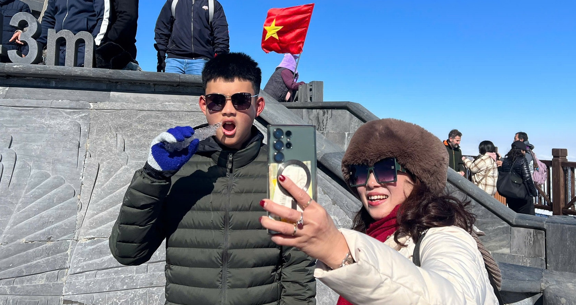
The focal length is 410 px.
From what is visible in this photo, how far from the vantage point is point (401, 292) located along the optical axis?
1.02 metres

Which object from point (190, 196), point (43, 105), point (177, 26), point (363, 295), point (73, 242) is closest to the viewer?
point (363, 295)

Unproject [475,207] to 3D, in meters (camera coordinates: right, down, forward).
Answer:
(2.44, 0.72, 5.25)

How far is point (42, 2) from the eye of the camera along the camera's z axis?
10.9 metres

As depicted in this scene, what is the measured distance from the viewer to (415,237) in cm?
145

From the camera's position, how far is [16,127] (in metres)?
4.36

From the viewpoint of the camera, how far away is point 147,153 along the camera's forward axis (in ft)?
15.0

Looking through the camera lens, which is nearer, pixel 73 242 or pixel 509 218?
pixel 73 242

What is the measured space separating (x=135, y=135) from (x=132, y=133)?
36 mm

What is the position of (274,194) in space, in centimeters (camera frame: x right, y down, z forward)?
(-3, 11, 103)

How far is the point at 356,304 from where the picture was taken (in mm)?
1066

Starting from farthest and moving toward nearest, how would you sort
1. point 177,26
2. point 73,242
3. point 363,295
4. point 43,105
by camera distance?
point 177,26 → point 43,105 → point 73,242 → point 363,295

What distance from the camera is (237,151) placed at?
7.14 ft

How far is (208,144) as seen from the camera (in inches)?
84.9

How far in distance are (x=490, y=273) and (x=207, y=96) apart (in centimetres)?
151

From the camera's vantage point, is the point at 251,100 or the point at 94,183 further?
the point at 94,183

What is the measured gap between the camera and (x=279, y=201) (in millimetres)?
1020

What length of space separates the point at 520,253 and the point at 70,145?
534 cm

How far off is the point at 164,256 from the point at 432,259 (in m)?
3.18

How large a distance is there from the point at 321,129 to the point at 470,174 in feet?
23.7

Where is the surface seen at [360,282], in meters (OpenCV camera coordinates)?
(0.18, 0.33, 1.02)

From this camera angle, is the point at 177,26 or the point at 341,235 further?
the point at 177,26

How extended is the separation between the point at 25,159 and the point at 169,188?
3.15 metres
